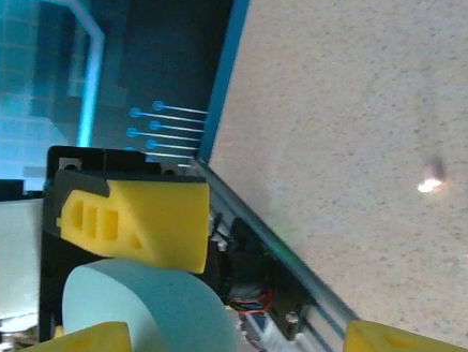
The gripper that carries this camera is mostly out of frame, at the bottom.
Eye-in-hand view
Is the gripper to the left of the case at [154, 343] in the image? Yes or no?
no
